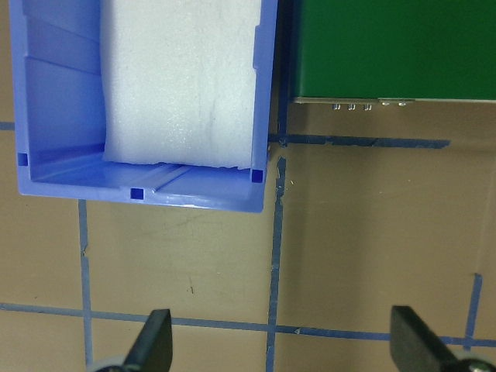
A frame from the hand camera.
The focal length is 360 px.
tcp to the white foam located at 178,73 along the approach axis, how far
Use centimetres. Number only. 23.8
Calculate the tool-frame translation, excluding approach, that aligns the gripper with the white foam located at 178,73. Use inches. left: 3.5, up: 6.1
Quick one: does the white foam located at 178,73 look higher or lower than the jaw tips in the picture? higher
